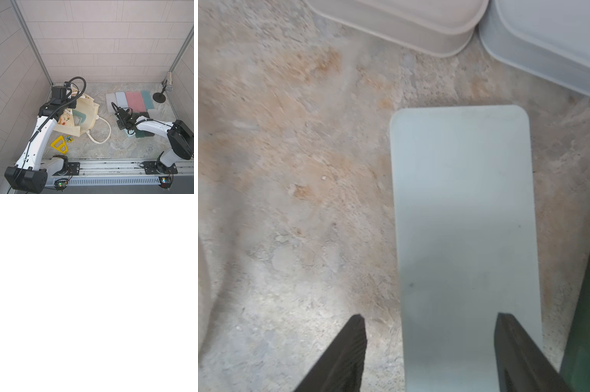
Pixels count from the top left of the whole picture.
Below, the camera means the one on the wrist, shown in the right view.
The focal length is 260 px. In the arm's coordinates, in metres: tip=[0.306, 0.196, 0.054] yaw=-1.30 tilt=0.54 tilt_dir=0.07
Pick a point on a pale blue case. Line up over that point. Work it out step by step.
Pale blue case: pixel (463, 194)
Where the gripper would land: (423, 284)
Offset right in the image ≈ 0.016 m
Offset up in the image ≈ 0.044 m
Image right, in the arm's axes = (cos(yaw), sin(yaw)) = (cos(-1.30), sin(-1.30)) = (0.267, -0.964)
Image up, in the arm's axes = (-sin(yaw), cos(yaw)) = (0.964, 0.267)
Move = offset right · image right + offset up · image up = 0.016 · (0.267, -0.964) + 0.044 · (0.964, 0.267) = (0.047, -0.004) m
New position = tip + move = (0.306, 0.196) + (0.047, -0.004) = (0.353, 0.192) m
Length of the move = √(0.047² + (-0.004)²) = 0.047 m
Lined up before the move (within 0.02 m)? 0.047 ≥ 0.02, so no
